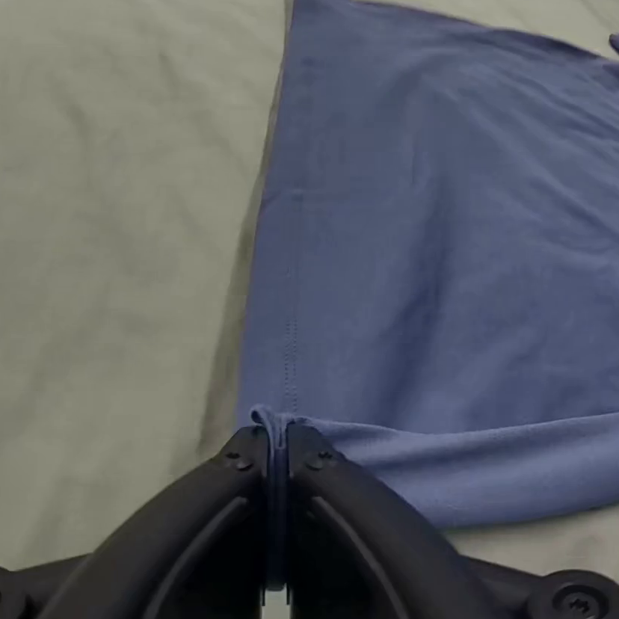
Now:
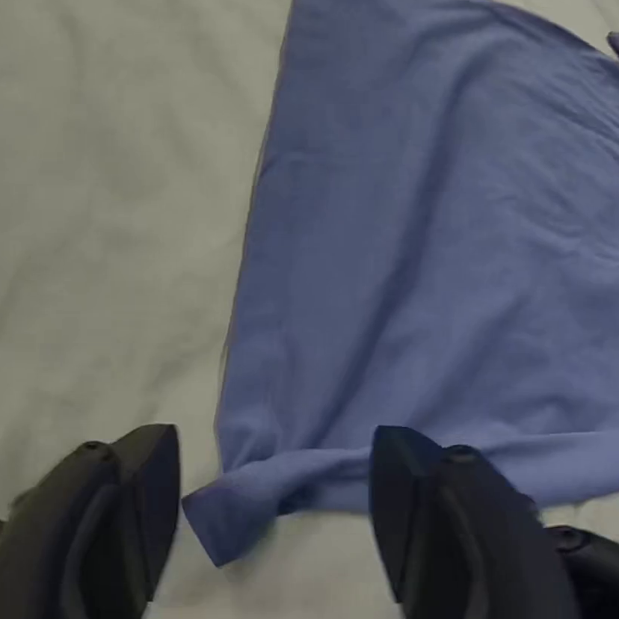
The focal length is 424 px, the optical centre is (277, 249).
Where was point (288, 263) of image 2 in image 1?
[305, 327]
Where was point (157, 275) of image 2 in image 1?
[176, 352]
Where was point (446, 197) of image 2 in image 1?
[463, 237]
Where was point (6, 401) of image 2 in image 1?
[38, 482]
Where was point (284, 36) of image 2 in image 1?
[282, 99]
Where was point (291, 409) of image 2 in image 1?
hidden
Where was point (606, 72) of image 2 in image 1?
[613, 77]
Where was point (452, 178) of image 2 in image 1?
[467, 215]
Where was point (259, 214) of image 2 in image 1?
[272, 282]
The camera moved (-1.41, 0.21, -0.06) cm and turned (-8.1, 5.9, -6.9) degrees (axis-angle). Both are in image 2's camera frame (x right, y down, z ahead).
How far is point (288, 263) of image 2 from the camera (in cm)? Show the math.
Match in image 1: (305, 327)
Lens distortion: small
Corrected for the turn = (305, 327) rotated by (8.1, -5.9, 6.9) degrees = (255, 266)
Parallax in x = 255 - 288 = -33 px
Pixels from centre = 255 - 277 = -22 px
Depth = (focal length * move right - pixels from centre * move ahead) / parallax = (424 * (-1.41) - (-22) * (-0.06)) / (-33) = (-597.84 - 1.32) / (-33) = -599.16 / (-33) = 18.2 cm
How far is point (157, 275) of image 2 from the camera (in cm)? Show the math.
Match in image 1: (176, 352)
Lens distortion: small
Corrected for the turn = (176, 352) rotated by (8.1, -5.9, 6.9) degrees = (123, 277)
Parallax in x = 123 - 157 = -34 px
Pixels from centre = 123 - 277 = -154 px
Depth = (focal length * move right - pixels from centre * move ahead) / parallax = (424 * (-1.41) - (-154) * (-0.06)) / (-34) = (-597.84 - 9.24) / (-34) = -607.08 / (-34) = 17.9 cm
